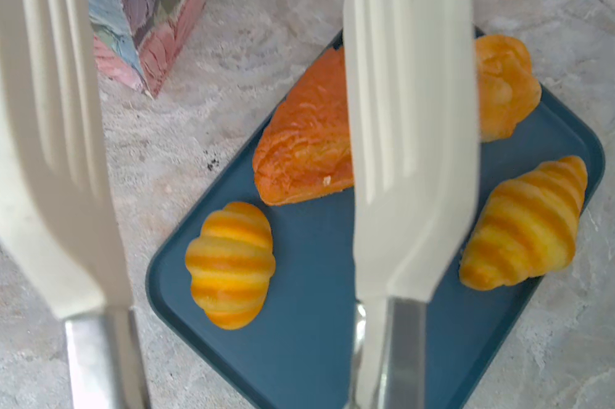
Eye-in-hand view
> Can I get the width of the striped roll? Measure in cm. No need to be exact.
6 centimeters
